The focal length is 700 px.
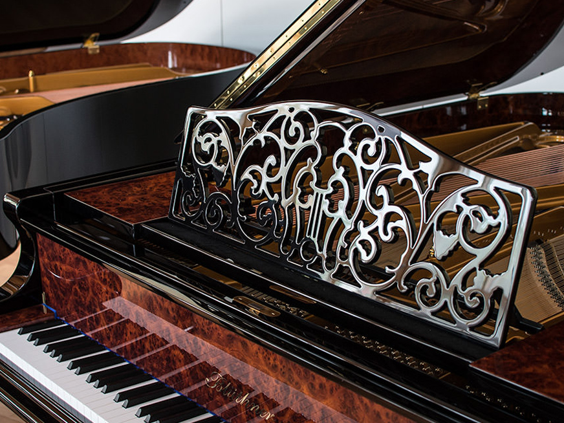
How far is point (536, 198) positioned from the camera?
3.93 ft

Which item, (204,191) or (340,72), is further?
(340,72)

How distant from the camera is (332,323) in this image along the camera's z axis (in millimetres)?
1473

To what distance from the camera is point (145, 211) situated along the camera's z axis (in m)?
2.01

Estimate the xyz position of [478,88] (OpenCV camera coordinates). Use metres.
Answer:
(0.90, -0.57, 3.22)

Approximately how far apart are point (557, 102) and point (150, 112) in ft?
7.43

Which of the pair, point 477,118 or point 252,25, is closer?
point 477,118

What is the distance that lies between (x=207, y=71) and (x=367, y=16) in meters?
3.47

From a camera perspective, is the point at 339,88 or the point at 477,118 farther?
the point at 477,118

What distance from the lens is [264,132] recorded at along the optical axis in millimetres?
1596

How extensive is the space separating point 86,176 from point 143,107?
196 cm

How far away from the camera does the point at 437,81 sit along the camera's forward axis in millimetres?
3069

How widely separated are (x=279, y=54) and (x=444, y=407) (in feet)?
3.55

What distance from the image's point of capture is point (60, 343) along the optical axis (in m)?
1.91

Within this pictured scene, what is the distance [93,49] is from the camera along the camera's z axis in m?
5.04

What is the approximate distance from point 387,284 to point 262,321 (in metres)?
0.27

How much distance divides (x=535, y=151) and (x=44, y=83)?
345 cm

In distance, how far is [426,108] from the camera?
3155mm

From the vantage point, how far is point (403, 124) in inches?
119

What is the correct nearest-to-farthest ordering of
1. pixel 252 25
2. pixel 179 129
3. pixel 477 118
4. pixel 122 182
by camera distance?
pixel 122 182 < pixel 477 118 < pixel 179 129 < pixel 252 25

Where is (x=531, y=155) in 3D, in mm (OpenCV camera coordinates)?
(958, -215, 2700)

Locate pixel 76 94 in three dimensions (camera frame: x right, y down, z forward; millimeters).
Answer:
(-1384, -791, 4718)

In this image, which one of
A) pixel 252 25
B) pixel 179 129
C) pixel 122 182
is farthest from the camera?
pixel 252 25
